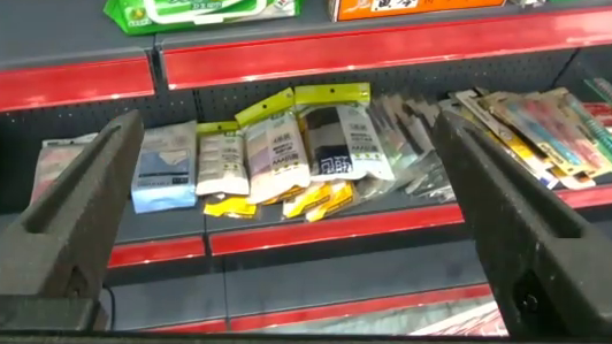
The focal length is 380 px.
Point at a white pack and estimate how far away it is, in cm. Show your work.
Pixel: (221, 170)
Opposite edges: (199, 158), (243, 158)
Apparent size = 243 − 199 = 44 px
Real size ≈ 8.5 cm
Depth = focal length × real size ÷ apparent size = 380 × 8.5 ÷ 44 = 73.4 cm
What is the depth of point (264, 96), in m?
0.789
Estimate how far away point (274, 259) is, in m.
1.013
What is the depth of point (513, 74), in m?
0.878
